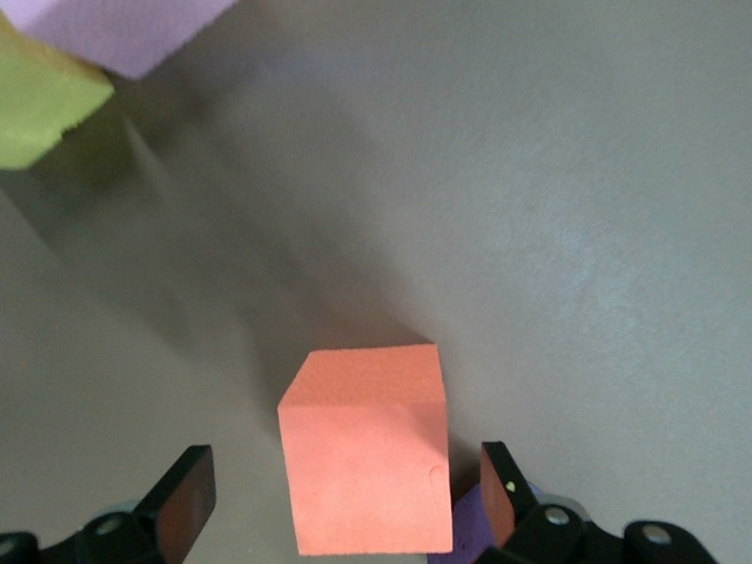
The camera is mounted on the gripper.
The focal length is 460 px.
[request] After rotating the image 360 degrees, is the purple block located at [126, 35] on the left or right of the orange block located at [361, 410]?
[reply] left
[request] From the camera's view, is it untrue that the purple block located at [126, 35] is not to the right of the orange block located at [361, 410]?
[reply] no
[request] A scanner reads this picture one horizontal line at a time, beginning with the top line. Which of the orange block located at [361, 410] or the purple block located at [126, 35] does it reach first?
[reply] the purple block
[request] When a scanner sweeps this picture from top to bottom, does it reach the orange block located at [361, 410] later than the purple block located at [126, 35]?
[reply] yes
